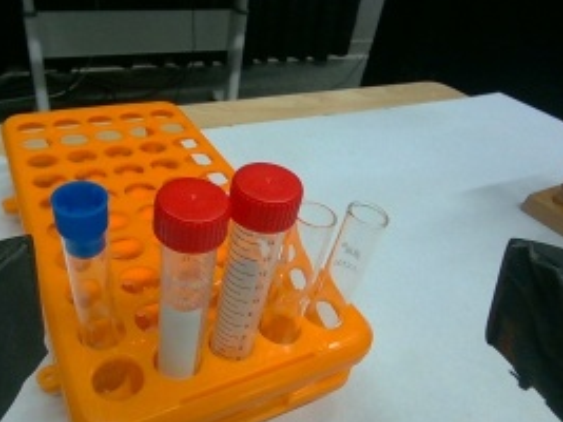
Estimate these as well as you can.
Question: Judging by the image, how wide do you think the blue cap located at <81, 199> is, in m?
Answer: 0.014 m

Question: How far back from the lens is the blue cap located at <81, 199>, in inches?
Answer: 5.2 in

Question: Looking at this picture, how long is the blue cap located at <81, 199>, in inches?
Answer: 0.9 in

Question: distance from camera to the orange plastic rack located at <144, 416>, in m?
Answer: 0.153 m

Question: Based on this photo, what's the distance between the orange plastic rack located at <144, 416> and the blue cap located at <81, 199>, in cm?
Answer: 7.5 cm

